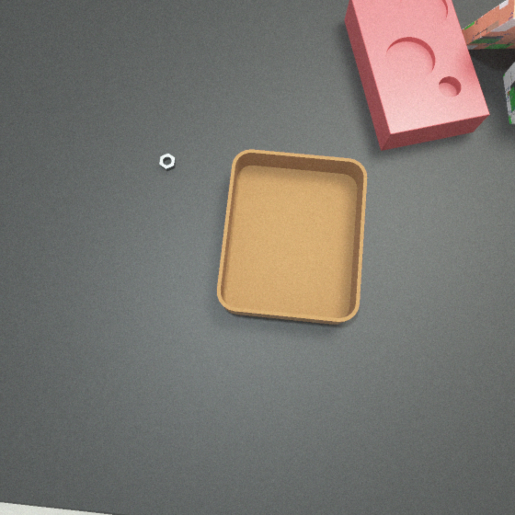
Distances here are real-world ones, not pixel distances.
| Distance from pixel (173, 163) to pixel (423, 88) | 9.0in |
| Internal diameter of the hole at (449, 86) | 0.8in |
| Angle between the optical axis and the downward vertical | 12° |
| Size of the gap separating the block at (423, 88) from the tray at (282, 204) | 1.4in |
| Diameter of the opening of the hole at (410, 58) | 1.7in |
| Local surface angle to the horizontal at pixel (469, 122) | 89° |
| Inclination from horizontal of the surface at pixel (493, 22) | 90° |
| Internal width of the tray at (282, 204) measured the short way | 4.3in |
